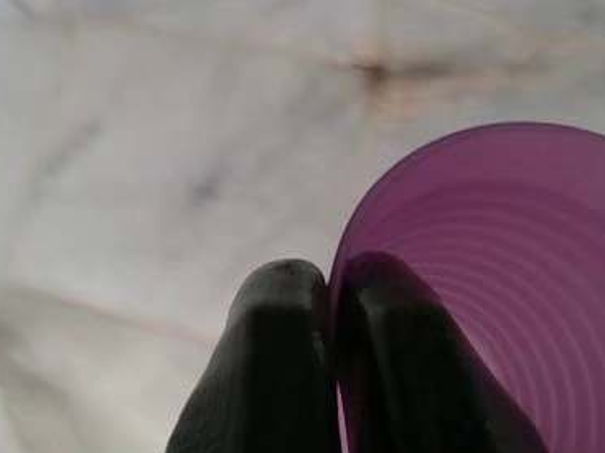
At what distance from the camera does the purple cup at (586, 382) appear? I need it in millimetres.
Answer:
134
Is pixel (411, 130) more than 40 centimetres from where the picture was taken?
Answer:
Yes
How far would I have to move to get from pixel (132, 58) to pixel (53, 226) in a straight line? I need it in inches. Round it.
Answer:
9
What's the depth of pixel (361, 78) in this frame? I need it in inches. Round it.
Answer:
30
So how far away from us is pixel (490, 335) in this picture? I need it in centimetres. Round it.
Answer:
14
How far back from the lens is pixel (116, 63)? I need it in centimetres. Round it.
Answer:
81
